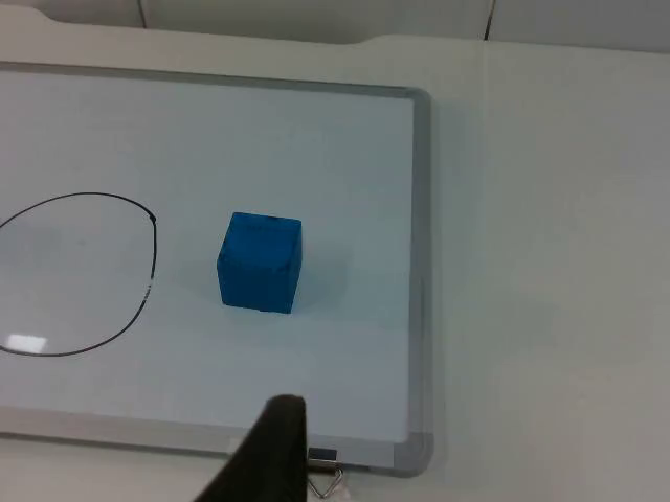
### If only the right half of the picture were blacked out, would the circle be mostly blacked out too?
no

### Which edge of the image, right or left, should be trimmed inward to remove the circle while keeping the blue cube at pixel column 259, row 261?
left

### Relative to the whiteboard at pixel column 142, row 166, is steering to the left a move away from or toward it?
toward

